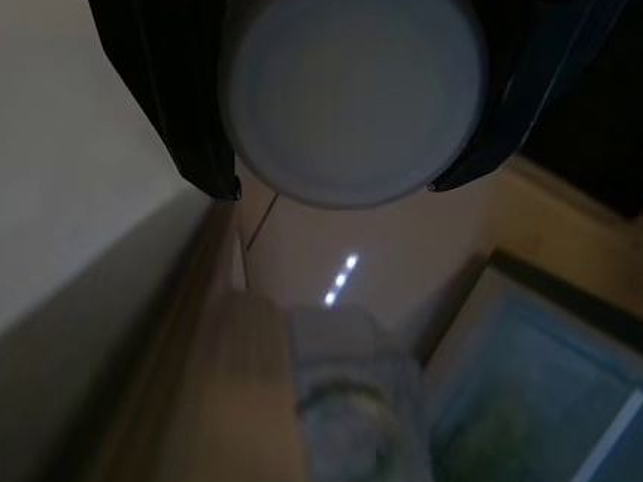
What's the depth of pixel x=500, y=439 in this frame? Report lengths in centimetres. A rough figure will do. Close to 62 cm.
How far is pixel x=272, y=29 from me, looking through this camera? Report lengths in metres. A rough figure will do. It's roughly 0.07 m from the lens.
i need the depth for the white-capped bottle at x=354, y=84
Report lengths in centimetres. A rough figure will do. I'd estimate 8 cm.
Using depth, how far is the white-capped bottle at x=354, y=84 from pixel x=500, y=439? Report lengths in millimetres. Roughly 615 mm.
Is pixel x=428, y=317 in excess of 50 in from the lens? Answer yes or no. No.
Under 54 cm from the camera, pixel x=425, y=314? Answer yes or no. No.
